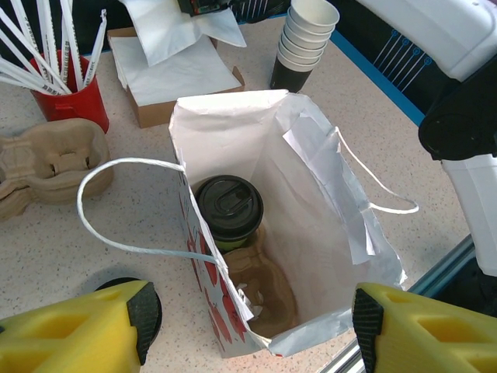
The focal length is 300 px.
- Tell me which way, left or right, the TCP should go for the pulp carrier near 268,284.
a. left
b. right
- b. right
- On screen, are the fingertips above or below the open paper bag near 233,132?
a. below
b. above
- a. below
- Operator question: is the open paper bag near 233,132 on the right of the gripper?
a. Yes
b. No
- b. No
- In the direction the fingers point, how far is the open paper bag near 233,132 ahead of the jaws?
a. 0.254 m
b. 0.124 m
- a. 0.254 m
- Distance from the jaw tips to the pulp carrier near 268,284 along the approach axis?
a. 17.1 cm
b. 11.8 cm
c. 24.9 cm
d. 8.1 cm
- c. 24.9 cm
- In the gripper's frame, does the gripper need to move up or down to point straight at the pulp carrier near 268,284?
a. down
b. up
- a. down
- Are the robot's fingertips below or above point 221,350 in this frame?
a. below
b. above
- b. above
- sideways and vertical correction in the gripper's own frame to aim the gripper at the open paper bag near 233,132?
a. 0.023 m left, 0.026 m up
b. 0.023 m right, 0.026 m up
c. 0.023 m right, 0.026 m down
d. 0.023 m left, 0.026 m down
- d. 0.023 m left, 0.026 m down
